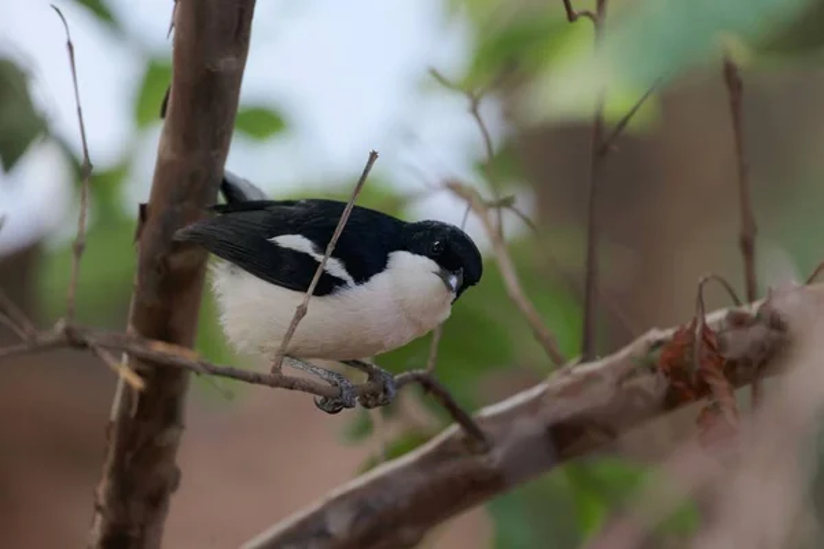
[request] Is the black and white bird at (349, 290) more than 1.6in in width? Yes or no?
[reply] yes
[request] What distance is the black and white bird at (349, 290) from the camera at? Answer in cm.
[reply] 69.3
